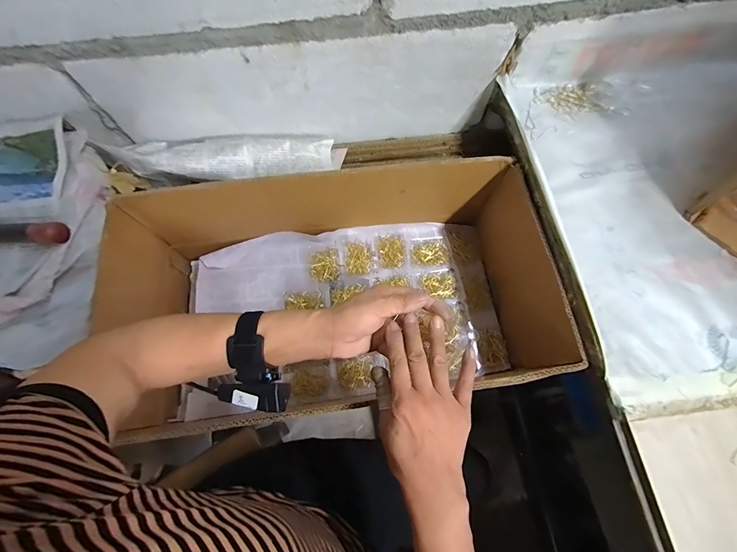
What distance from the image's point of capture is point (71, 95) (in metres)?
0.462

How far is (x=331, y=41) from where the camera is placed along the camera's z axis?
42.9 cm

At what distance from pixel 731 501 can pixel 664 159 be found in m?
0.439

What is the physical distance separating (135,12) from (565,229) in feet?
1.945

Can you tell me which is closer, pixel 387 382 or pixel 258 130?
pixel 387 382

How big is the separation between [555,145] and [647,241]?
7.23 inches

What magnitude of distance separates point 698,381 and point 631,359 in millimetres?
77

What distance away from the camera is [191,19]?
390 millimetres

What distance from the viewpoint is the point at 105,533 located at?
0.633ft

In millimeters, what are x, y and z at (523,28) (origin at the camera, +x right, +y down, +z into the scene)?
(211, -337, 444)

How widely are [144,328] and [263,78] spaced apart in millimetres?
369

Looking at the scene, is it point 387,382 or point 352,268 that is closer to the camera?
point 387,382

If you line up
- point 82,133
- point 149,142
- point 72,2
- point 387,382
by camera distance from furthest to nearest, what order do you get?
point 149,142 > point 82,133 > point 72,2 > point 387,382

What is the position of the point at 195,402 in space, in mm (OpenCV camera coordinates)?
(-278, 203, 523)

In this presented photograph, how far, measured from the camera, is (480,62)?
0.485m

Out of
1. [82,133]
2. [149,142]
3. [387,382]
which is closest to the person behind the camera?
[387,382]

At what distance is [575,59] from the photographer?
0.497 meters

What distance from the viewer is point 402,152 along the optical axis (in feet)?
1.972

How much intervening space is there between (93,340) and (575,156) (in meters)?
0.627

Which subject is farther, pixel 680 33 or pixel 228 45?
pixel 680 33

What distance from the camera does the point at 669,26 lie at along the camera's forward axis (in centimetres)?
46.6

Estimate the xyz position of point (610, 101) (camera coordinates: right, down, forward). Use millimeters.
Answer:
(378, -274, 511)

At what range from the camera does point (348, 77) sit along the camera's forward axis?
47.7 centimetres
